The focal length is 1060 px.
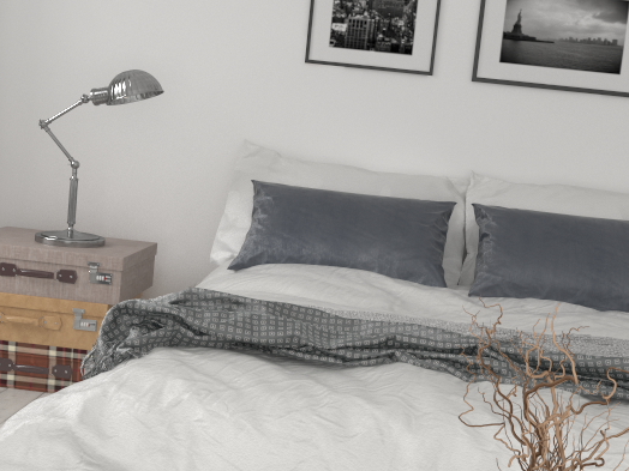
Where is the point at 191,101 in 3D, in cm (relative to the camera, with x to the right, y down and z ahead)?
(-53, -58, 463)

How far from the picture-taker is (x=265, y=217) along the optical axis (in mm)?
4054

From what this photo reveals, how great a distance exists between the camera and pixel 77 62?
4664mm

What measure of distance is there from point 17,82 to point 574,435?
3194 millimetres

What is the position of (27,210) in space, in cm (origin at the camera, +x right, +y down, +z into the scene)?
(-127, -11, 476)

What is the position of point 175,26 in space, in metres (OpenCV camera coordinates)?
(-0.59, -0.89, 4.60)

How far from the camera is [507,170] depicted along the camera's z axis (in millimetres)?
4522

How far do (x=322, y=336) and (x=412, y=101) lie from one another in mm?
1938

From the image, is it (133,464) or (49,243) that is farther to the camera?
(49,243)

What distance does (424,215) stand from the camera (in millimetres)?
4075

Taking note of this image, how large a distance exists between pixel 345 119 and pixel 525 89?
77 cm

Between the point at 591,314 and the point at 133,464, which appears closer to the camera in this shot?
the point at 133,464

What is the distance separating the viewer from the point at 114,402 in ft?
7.95

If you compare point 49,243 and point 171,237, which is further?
point 171,237

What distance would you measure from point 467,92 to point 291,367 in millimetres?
2112

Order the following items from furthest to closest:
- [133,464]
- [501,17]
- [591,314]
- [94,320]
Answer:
[501,17]
[94,320]
[591,314]
[133,464]

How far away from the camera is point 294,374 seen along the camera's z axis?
2.66 meters

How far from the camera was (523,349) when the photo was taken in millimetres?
2760

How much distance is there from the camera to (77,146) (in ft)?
15.4

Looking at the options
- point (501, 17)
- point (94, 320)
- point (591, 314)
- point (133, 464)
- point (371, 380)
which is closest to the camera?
point (133, 464)

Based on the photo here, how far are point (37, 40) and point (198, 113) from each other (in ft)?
2.50

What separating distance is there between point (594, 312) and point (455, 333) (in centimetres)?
121

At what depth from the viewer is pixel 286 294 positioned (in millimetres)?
3681
